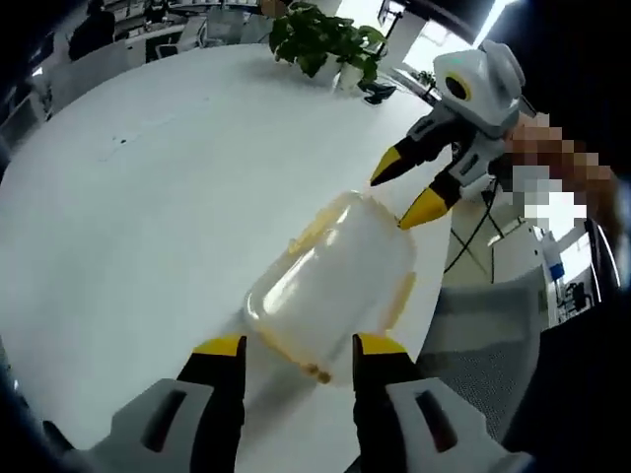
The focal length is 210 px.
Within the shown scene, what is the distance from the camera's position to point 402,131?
56.2cm

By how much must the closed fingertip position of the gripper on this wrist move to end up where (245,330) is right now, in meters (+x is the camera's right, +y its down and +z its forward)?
(-0.061, 0.042, 0.064)

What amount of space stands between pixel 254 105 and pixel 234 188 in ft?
0.826

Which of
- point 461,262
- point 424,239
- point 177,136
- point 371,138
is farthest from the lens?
point 461,262

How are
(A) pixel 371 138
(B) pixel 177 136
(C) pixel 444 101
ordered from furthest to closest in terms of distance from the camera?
(A) pixel 371 138 > (B) pixel 177 136 > (C) pixel 444 101

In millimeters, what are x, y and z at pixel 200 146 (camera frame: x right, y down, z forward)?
(-175, -148, 281)

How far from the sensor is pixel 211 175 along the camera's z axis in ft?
0.855

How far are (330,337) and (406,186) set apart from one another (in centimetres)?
34.3

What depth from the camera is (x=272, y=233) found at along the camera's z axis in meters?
0.251

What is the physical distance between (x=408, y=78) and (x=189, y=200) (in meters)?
3.276

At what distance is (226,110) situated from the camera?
344 millimetres

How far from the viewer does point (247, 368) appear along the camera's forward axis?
0.170 metres

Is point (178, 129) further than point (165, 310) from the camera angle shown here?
Yes

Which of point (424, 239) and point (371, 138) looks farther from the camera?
point (371, 138)

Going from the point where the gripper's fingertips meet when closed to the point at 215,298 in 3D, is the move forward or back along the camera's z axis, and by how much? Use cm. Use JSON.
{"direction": "forward", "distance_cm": 6.9}

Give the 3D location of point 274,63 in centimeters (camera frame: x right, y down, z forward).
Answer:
(-13.2, -66.5, 58.0)

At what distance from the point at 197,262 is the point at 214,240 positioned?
3.2 cm

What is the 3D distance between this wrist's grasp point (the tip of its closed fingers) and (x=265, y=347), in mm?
95

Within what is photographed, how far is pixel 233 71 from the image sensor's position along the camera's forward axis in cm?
46.0

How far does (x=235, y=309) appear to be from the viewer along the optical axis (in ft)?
0.639

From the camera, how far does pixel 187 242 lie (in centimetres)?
21.0

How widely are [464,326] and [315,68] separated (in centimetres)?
73.3

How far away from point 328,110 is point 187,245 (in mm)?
458

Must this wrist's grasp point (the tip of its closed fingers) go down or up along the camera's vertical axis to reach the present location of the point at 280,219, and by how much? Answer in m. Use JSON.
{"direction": "up", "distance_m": 0.075}

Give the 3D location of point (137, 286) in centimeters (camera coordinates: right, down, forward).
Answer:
(-18.7, 5.2, 16.6)

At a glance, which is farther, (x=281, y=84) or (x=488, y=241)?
(x=488, y=241)

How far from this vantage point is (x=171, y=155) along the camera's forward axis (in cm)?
25.5
